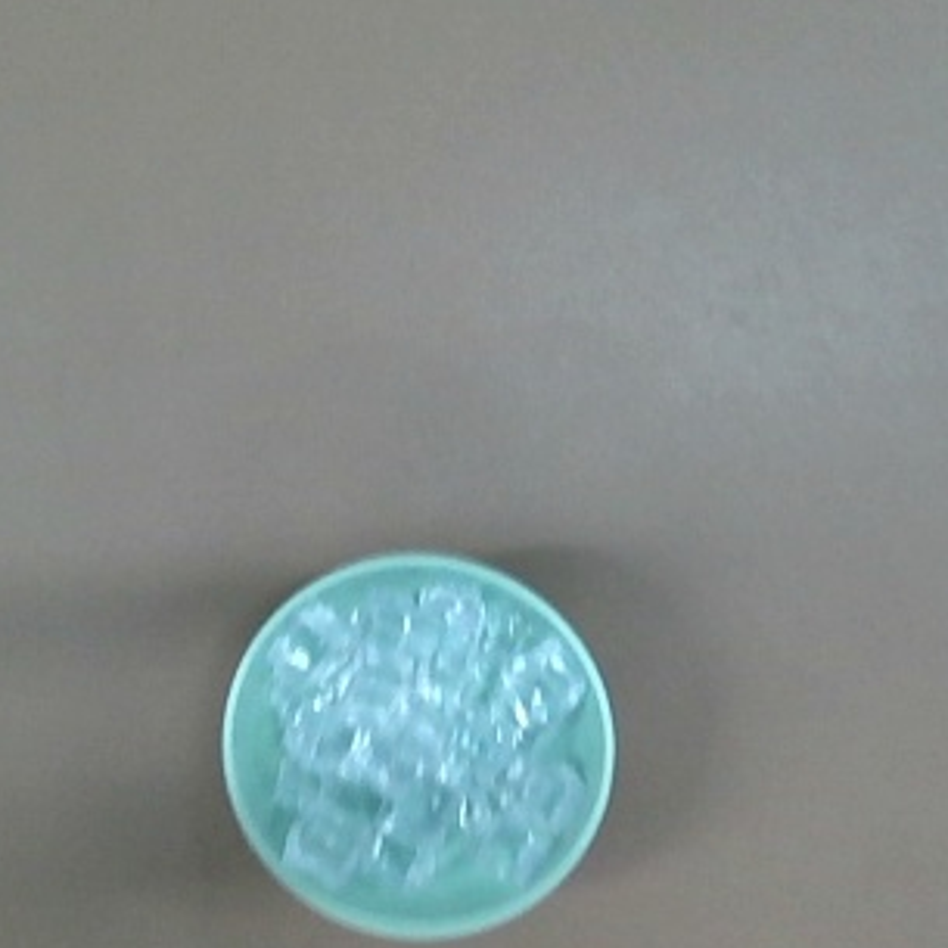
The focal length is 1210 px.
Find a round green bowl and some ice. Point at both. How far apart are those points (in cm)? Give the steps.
Round green bowl: at (256, 775), depth ≈ 42.2 cm
Ice: at (421, 731), depth ≈ 42.5 cm
Offset in the image plane ≈ 5.9 cm
Depth offset = 42.5 − 42.2 = 0.3 cm
Distance = √(offset in the image plane² + depth offset²) = √(5.9² + 0.3²) = 5.9 cm
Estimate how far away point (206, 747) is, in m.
0.466
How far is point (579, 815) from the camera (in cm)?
41.9
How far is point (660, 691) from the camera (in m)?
0.462
